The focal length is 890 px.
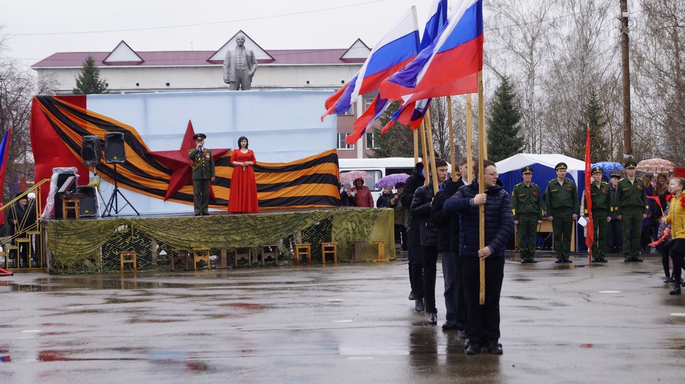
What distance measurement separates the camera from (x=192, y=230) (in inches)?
746

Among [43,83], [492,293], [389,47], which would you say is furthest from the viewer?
[43,83]

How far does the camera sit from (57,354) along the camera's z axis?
336 inches

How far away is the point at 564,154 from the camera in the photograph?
43531mm

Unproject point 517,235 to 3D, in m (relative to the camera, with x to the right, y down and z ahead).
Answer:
(4.28, 1.07, 21.88)

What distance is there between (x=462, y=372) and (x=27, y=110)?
36062mm

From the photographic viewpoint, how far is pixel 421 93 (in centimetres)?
978

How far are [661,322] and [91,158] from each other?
47.3 ft

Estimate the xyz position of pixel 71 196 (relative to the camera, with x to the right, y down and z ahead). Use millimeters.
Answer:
(-5814, 93, 19203)

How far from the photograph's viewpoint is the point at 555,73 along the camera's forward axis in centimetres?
5038

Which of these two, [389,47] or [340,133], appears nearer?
[389,47]

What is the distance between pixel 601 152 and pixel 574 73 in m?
13.1

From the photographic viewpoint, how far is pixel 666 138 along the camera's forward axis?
1507 inches

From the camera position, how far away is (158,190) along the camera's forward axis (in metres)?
22.3

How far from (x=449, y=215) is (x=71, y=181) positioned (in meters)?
13.3

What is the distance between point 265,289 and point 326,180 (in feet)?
30.0

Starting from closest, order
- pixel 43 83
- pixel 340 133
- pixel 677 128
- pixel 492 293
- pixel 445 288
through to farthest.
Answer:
pixel 492 293, pixel 445 288, pixel 677 128, pixel 43 83, pixel 340 133

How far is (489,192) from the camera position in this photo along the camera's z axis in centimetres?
842

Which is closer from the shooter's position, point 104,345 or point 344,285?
point 104,345

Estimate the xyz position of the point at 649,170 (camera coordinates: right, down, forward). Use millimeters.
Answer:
(9046, -621, 26359)

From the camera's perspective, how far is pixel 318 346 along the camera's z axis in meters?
8.64

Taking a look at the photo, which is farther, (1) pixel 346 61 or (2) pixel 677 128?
(1) pixel 346 61

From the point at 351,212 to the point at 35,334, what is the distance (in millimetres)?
10851
